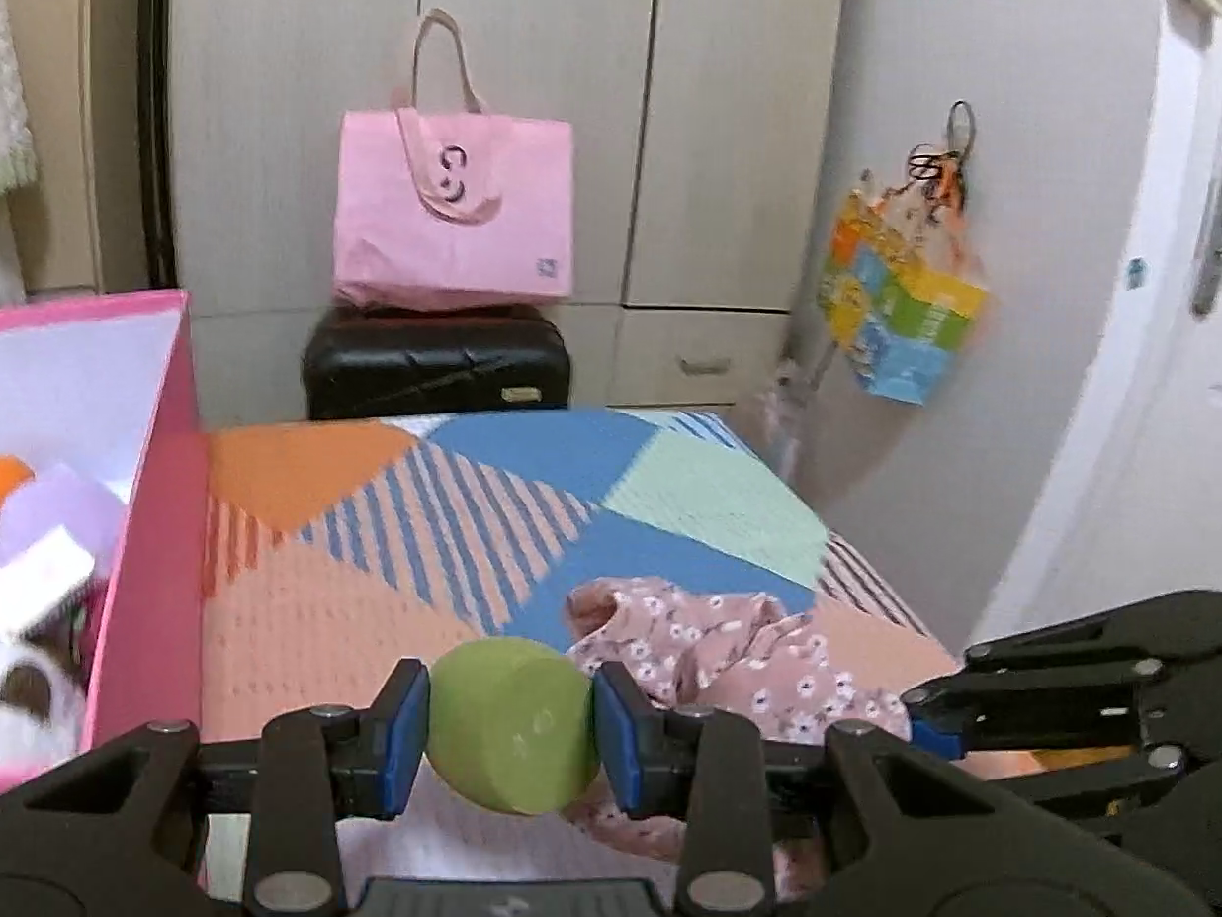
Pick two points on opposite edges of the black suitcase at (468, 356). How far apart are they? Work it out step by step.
Real span ≈ 34.9 cm
Edge pixels: (303, 365), (566, 351)
Span in the image = sqrt((566 - 303)^2 + (365 - 351)^2) = 263 px
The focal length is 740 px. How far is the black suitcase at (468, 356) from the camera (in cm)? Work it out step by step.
Depth = focal length * real span / span in the image = 740 * 34.9 / 263 = 98.2 cm
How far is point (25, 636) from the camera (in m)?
0.19
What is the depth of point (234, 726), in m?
0.26
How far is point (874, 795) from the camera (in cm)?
7.0
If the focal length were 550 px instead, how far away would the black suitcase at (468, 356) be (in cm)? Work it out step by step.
Depth = focal length * real span / span in the image = 550 * 34.9 / 263 = 73.0 cm
